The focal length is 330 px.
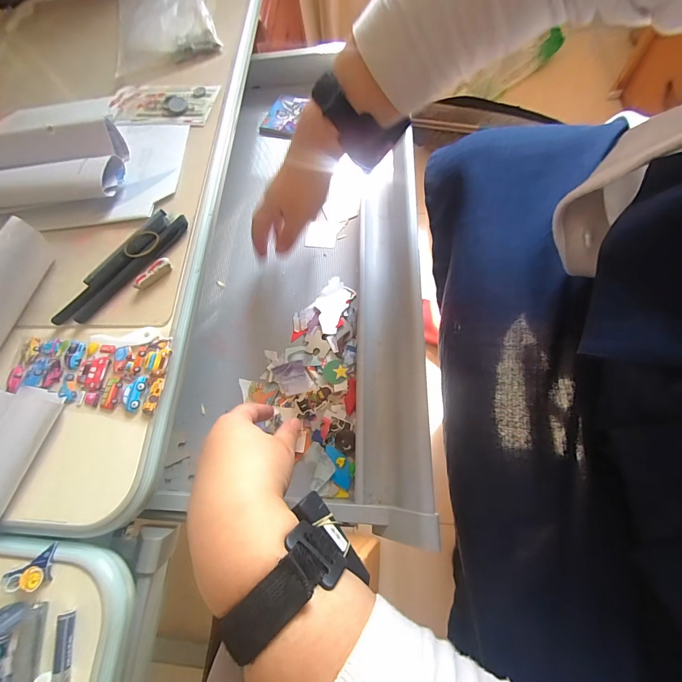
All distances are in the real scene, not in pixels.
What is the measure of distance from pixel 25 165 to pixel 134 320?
239 millimetres

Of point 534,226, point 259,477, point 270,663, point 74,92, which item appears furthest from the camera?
point 74,92

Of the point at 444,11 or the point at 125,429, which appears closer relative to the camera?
the point at 444,11

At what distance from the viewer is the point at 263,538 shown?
0.17 meters

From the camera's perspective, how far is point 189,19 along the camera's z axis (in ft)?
1.46

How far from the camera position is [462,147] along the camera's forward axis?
39.6cm

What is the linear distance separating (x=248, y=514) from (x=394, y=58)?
0.32 metres

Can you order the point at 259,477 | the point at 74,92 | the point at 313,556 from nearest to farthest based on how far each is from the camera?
the point at 313,556 < the point at 259,477 < the point at 74,92

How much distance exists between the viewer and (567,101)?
1.12 metres

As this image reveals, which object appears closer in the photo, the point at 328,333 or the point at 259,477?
the point at 259,477

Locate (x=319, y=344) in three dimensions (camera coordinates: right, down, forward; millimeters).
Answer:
(-27, 4, 410)

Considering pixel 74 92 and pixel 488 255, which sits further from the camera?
pixel 74 92

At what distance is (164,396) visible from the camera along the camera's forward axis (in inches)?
10.97

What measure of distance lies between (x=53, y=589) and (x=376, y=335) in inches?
13.33

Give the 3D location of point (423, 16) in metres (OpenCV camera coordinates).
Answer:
(0.056, -0.218, 0.225)

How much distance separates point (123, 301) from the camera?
316 mm

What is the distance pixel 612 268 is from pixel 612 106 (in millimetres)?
1405

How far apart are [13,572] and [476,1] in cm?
50.4

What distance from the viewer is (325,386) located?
386 millimetres

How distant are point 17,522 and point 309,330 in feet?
1.01

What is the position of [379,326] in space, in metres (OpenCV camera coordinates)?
(0.045, -0.017, 0.386)

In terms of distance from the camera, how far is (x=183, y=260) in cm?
32.8

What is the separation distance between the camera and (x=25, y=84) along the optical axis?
60.8 cm
